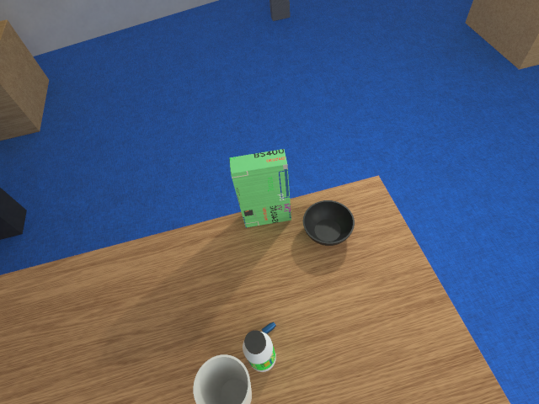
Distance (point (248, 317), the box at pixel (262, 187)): 232mm
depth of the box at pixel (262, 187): 636mm
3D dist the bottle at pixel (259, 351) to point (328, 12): 2562mm
